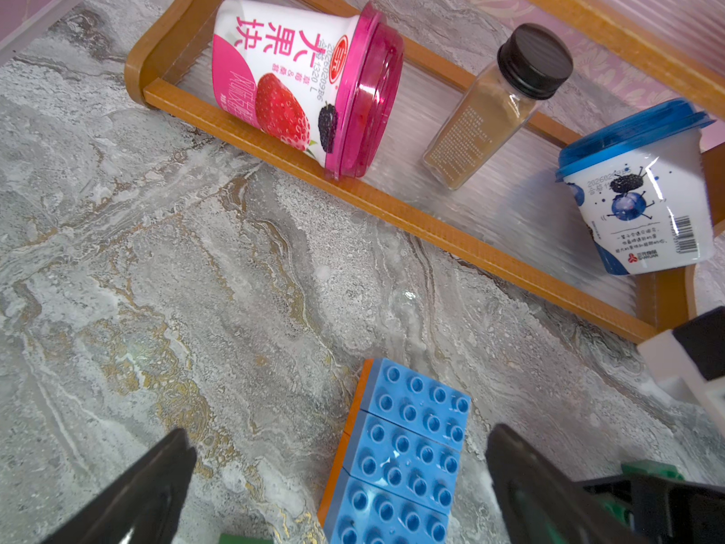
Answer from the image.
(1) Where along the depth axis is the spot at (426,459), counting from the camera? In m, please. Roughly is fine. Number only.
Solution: 0.18
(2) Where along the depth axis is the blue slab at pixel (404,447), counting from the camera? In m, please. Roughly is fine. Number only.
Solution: 0.18
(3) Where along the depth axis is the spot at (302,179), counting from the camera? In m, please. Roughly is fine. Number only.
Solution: 0.23
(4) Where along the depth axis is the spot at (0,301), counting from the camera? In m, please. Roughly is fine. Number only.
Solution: 0.17
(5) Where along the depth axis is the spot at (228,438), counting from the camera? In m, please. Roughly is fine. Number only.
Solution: 0.19
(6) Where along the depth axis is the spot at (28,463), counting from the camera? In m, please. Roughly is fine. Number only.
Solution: 0.15
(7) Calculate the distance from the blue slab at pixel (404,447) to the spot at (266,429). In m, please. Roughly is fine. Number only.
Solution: 0.09
